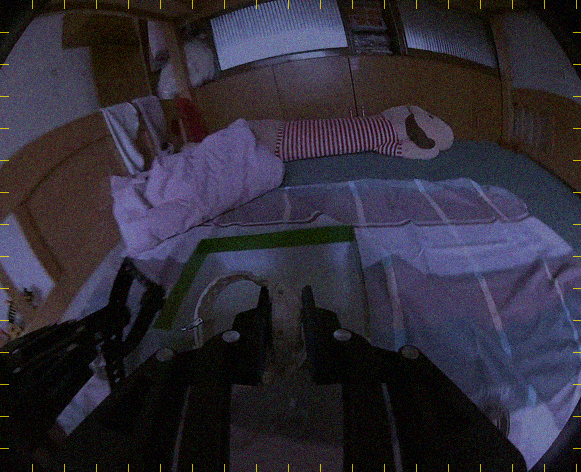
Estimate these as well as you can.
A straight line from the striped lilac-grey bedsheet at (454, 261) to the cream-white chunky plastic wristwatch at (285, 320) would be 37.2 centimetres long.
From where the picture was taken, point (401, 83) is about 84.4 centimetres away.
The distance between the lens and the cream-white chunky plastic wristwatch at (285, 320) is 9.8 centimetres.
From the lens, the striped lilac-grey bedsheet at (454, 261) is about 31.8 centimetres away.
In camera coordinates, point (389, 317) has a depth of 27.4 centimetres.
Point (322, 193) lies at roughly 62.0 centimetres from the camera.
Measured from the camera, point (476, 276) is 27.7 centimetres away.
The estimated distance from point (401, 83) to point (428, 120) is 31.5 centimetres.
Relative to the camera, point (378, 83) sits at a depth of 87.2 centimetres.
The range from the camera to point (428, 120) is 72.5 centimetres.
